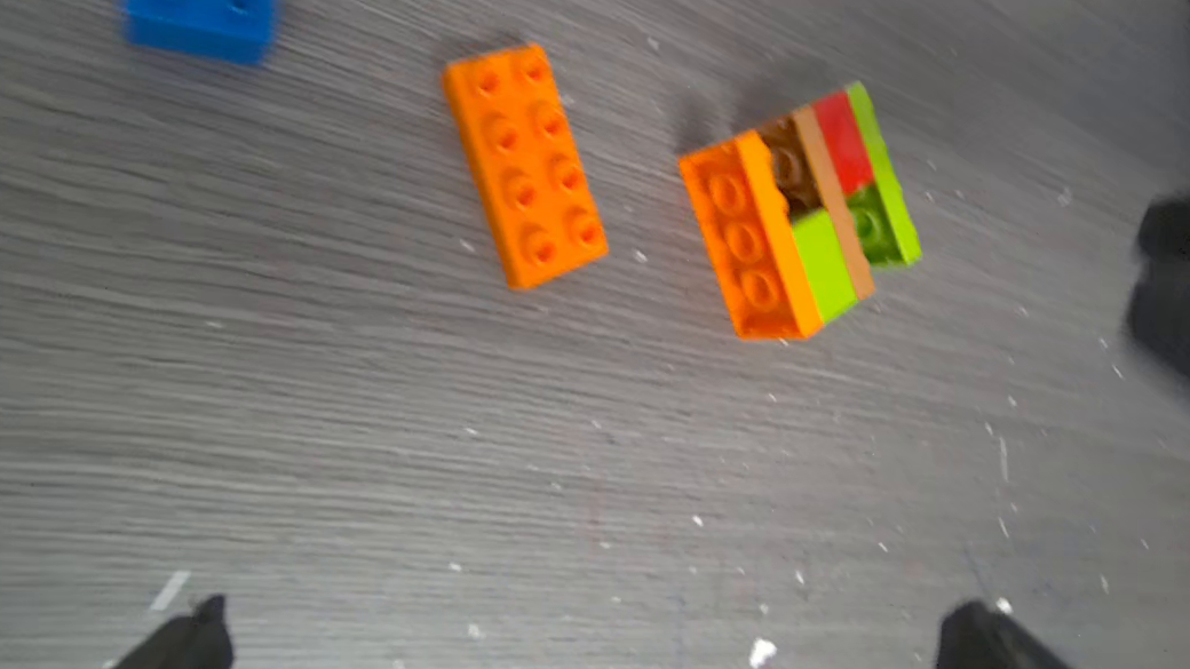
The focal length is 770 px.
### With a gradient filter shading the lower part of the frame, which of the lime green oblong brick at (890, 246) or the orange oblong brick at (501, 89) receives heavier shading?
the lime green oblong brick

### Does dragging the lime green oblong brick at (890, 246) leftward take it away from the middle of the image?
no

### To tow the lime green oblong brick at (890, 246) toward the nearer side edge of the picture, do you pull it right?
yes

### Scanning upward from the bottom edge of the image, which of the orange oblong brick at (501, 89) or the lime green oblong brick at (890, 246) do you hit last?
the orange oblong brick

